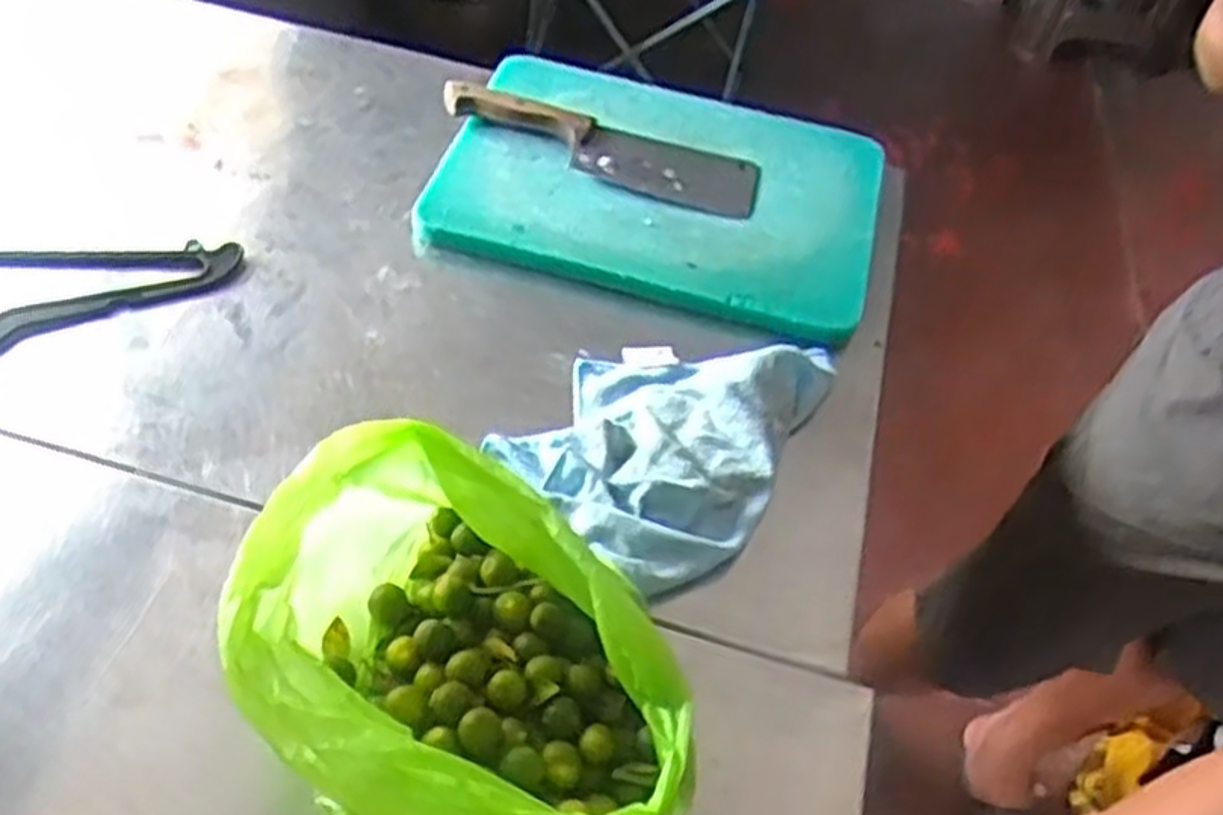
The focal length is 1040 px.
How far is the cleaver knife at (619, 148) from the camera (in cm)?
98.5
